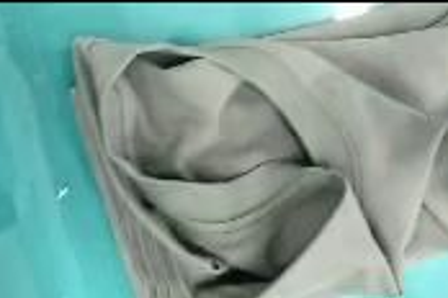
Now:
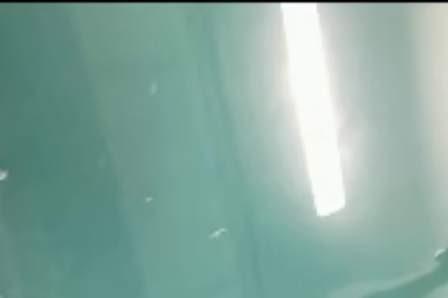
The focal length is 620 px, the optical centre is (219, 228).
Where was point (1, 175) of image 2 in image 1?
[62, 191]
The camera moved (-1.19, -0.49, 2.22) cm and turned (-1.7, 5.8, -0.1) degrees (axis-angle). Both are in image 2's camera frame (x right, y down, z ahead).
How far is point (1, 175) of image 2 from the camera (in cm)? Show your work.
Match in image 1: (62, 191)
Lens distortion: small
Without the rotation = (62, 191) rotated by (1.7, -5.8, 0.1) degrees = (-7, 171)
Parallax in x = -7 − 1 = -8 px, too small to triangulate
Depth by eye ≈ 31.8 cm
